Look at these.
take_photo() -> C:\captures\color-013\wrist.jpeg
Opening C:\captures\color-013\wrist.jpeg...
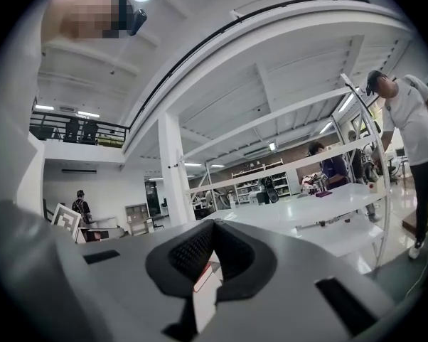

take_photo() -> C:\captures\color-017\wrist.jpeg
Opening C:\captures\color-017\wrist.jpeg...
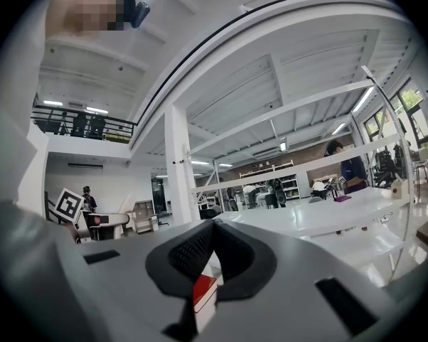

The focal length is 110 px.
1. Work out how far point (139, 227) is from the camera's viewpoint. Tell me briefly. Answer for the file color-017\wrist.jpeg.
From where the picture was taken, point (139, 227) is about 3.33 m away.
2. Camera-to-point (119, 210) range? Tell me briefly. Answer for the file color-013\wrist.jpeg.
Measured from the camera, point (119, 210) is 3.11 m away.
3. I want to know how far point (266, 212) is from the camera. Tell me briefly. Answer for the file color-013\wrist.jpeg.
Looking through the camera, point (266, 212) is about 1.06 m away.
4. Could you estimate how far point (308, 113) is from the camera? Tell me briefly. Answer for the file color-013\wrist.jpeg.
Point (308, 113) has a depth from the camera of 0.76 m.
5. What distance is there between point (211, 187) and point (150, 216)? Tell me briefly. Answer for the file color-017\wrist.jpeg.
In the real scene, point (211, 187) and point (150, 216) are separated by 4.03 m, point to point.
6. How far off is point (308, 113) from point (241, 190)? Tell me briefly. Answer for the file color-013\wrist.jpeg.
Measured in 3D, the distance from point (241, 190) to point (308, 113) is 5.01 m.
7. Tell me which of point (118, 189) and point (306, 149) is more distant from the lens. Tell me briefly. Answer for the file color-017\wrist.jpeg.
Checking point (118, 189) against point (306, 149), the farther from the camera turns out to be point (306, 149).
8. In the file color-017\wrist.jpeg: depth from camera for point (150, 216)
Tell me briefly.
The camera sees point (150, 216) at a depth of 3.71 m.
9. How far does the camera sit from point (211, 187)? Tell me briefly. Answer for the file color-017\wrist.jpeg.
From the lens, point (211, 187) is about 0.99 m away.
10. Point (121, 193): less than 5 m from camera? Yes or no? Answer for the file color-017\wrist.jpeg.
Yes
